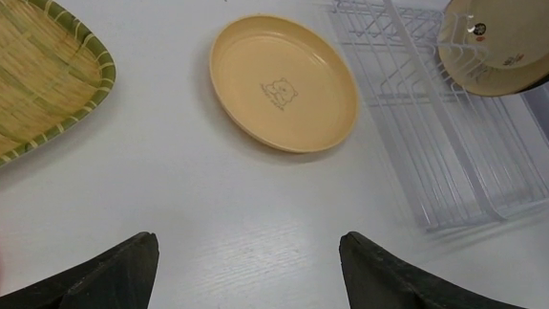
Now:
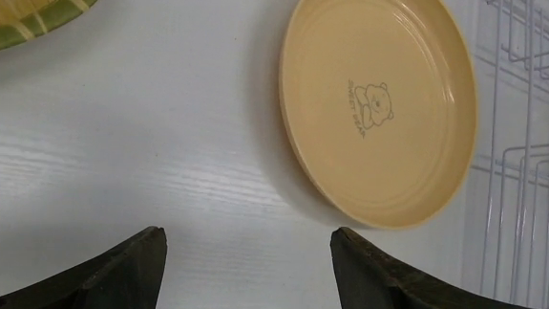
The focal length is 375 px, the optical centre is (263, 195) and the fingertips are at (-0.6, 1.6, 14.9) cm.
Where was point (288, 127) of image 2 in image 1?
[237, 121]
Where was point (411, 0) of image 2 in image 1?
[277, 28]
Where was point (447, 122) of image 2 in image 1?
[331, 84]
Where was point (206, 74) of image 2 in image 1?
[178, 109]
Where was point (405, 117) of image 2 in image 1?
[305, 91]
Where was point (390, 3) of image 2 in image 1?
[265, 35]
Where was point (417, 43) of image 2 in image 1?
[292, 49]
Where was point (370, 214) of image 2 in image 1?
[310, 145]
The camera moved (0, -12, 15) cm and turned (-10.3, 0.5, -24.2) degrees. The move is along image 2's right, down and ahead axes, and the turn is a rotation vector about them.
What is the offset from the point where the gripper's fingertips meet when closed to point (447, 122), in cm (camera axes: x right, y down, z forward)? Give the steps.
Same point in image 1: (331, 84)
Lens distortion: small
With the camera's turn undone = (331, 84) rotated by (10.3, -0.5, 24.2) degrees = (389, 49)
Shift in y = 49 − 122 = -73 px
Pixels from centre = 49 − 195 = -146 px
Depth = (focal length × move down − pixels from centre × move ahead) / shift = (375 × (-12) − (-146) × 15) / (-73) = (-4500 − (-2190)) / (-73) = -2310 / (-73) = 31.6 cm
Right of the camera ≈ 15.7 cm
Down from the camera ≈ -6.1 cm
From the fingertips = (right, down, depth) − fingertips = (15.7, -6.1, 31.6) − (-0.6, 1.6, 14.9) = (16.3, -7.7, 16.7) cm
Between the fingers? no
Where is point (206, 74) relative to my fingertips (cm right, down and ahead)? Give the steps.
Same point in image 1: (178, 109)
Lens distortion: small
With the camera's turn undone = (178, 109) rotated by (10.3, -0.5, 24.2) degrees = (229, 5)
Shift in y = 5 − 74 = -69 px
Pixels from centre = 5 − 195 = -190 px
Depth = (focal length × move down − pixels from centre × move ahead) / shift = (375 × (-12) − (-190) × 15) / (-69) = (-4500 − (-2850)) / (-69) = -1650 / (-69) = 23.9 cm
Right of the camera = (x − centre x) × depth / focal length = (206 − 263) × 23.9 / 375 = -3.6 cm
Down from the camera = (y − centre y) × depth / focal length = (74 − 195) × 23.9 / 375 = -7.7 cm
From the fingertips = (right, down, depth) − fingertips = (-3.6, -7.7, 23.9) − (-0.6, 1.6, 14.9) = (-3.0, -9.3, 9.0) cm
Between the fingers? no
